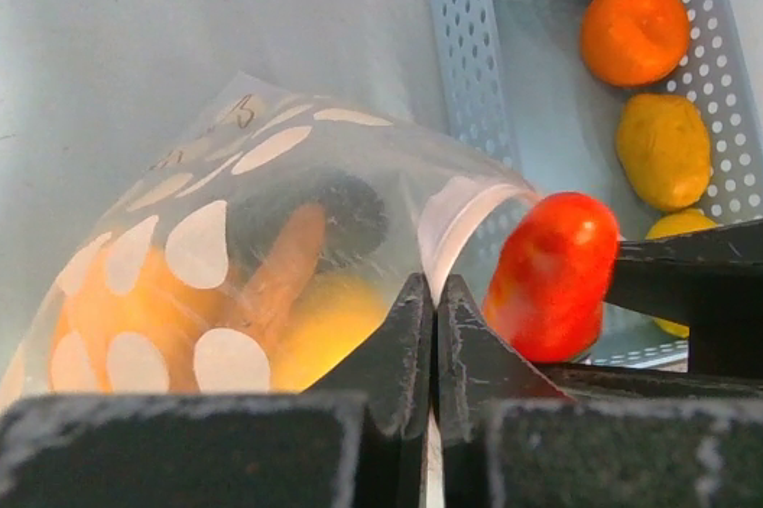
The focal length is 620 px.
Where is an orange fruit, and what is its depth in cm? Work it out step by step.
Location: (633, 23)
Edges: (581, 31), (688, 31)
Span in the image = 688 - 581 = 107 px
True span: about 7.9 cm
Depth = focal length * true span / span in the image = 620 * 7.9 / 107 = 45.8 cm
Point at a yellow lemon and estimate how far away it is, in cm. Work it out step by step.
Location: (664, 152)
Edges: (663, 94), (663, 211)
Span in the image = 211 - 94 = 117 px
True span: about 8.5 cm
Depth = focal length * true span / span in the image = 620 * 8.5 / 117 = 45.0 cm
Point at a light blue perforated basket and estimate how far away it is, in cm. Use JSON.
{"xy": [532, 108], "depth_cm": 44.9}
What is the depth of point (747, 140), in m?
0.437
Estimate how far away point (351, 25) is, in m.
0.401
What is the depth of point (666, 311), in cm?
18.5
